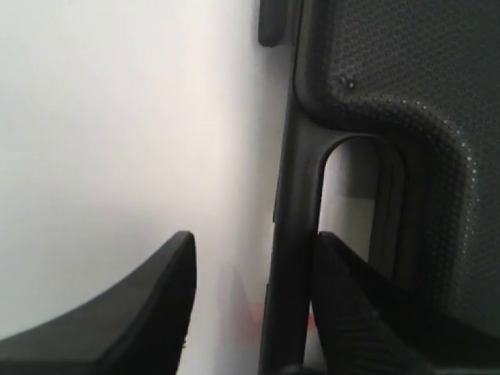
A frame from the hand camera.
Does the hand's line of travel pass the handle bar at <296, 235> at a distance of 32 millimeters or less? (yes/no)
Yes
For the fingers to point straight at the textured lid at <414, 87>, how much horizontal and vertical travel is needed in millimetres? Just the number. Count right and down as positive.
(40, -59)
Tell me the distance from the viewpoint to the handle bar at <296, 235>. (Unit: millimetres) Just the number.
120
